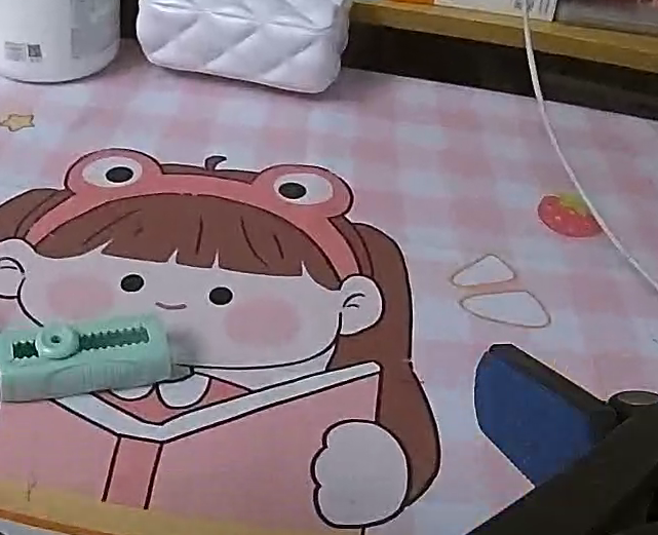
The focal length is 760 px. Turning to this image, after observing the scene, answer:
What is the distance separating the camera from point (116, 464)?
237mm

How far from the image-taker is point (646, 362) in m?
0.307

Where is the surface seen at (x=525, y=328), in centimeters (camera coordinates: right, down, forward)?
(8.3, 2.6, 31.6)

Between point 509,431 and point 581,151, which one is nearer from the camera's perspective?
point 509,431

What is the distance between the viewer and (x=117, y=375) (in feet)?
0.842

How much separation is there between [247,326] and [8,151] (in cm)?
17.2

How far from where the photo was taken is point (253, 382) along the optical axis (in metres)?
0.275

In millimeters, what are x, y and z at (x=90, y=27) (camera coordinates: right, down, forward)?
(-138, -140, 417)

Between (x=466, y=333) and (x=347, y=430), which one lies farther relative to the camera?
(x=466, y=333)

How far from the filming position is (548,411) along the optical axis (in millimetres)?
115

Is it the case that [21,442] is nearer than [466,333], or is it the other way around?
[21,442]

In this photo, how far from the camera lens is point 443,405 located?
279 millimetres

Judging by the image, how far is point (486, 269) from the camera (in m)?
0.344

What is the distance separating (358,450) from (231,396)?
4.9cm

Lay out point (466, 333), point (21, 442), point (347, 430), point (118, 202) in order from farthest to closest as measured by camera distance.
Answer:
1. point (118, 202)
2. point (466, 333)
3. point (347, 430)
4. point (21, 442)

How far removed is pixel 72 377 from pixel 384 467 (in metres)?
0.110

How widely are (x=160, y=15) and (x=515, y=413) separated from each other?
36.4cm

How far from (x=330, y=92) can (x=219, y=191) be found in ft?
0.433

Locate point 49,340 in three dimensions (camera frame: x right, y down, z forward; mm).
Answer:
(-95, 27, 251)

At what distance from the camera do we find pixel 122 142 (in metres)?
0.391

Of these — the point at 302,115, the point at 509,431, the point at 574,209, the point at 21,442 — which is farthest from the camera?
the point at 302,115

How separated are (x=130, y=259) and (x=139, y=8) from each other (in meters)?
0.186

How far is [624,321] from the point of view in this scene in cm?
32.6
